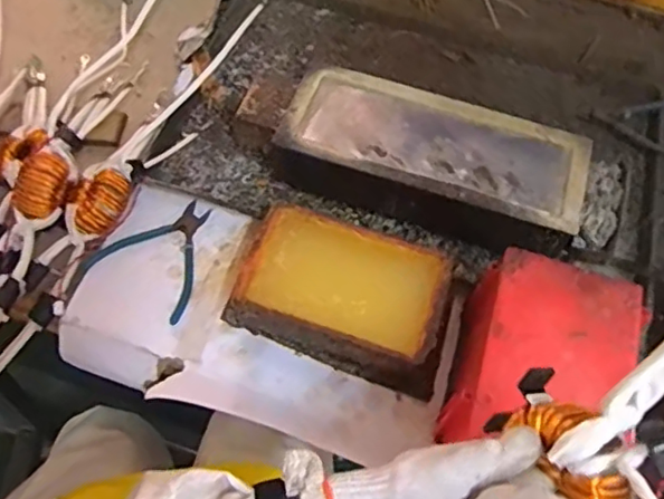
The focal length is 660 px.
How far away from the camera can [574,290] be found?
623 millimetres

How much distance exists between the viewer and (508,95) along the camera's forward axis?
36.60 inches

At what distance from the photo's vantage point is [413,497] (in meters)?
0.395

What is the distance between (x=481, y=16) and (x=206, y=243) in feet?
1.959

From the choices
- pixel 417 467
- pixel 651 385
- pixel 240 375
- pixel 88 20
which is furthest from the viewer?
pixel 88 20

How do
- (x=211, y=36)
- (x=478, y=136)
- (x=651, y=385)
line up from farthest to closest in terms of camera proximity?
(x=211, y=36) → (x=478, y=136) → (x=651, y=385)

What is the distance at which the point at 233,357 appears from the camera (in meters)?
0.689

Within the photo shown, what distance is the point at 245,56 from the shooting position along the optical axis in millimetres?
927

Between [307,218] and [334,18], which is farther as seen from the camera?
[334,18]

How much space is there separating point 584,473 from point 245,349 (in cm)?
40.4

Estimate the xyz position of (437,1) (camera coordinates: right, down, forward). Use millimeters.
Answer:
(165, -389, 1038)

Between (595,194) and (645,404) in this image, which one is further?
(595,194)

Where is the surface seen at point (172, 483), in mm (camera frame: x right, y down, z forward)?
(-98, 144, 400)

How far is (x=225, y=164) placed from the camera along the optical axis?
2.680 feet

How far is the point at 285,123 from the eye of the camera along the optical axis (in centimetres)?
73.9

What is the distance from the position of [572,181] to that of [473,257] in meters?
0.138

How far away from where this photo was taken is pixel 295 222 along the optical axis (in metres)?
0.706

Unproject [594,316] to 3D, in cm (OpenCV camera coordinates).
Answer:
(24.3, 6.2, 61.0)

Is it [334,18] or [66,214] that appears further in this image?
[334,18]

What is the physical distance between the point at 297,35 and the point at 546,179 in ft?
1.405

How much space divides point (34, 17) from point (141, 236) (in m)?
0.439

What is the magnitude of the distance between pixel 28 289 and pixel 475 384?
0.484m

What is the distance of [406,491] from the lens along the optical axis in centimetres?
39.5
